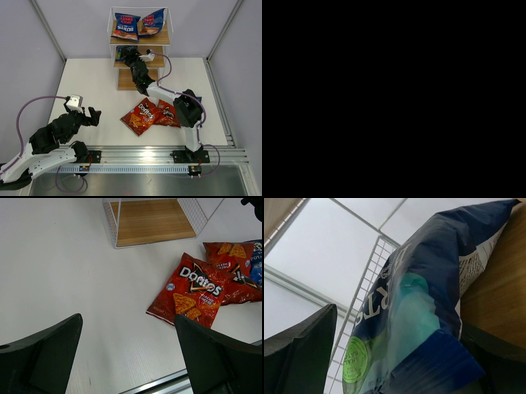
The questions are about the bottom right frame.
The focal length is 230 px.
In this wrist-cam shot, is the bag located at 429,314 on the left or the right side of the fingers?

right

